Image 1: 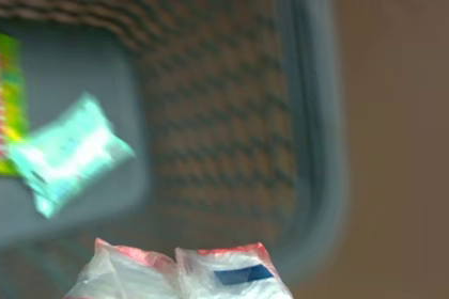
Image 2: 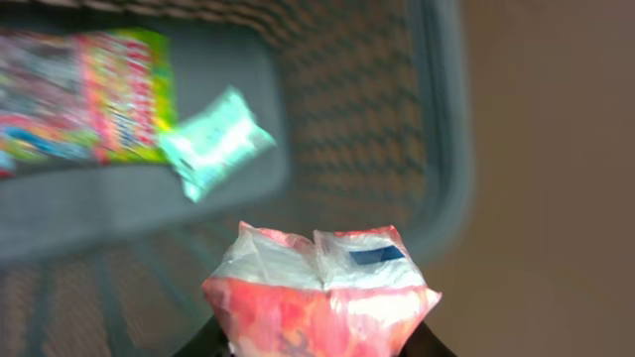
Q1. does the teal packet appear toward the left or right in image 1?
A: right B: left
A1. B: left

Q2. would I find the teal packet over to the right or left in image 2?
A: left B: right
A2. A: left

